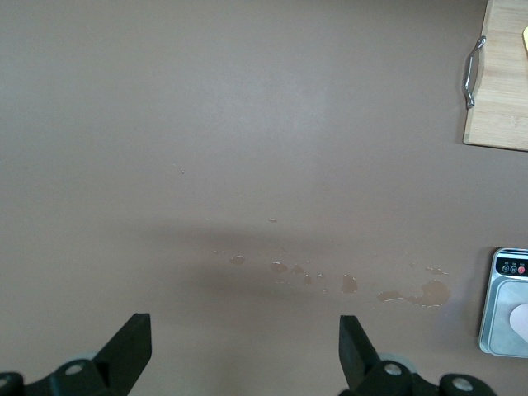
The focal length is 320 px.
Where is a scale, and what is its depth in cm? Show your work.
Position in the image: (505, 318)
Edge pixels: (503, 248), (503, 355)
Apparent span = 355 − 248 = 107 px
Physical span ≈ 19.5 cm
Distance = focal length × physical span ÷ apparent span = 320 × 19.5 ÷ 107 = 58.3 cm
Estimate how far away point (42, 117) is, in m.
0.535
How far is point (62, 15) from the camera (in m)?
0.514
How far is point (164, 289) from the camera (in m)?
0.581
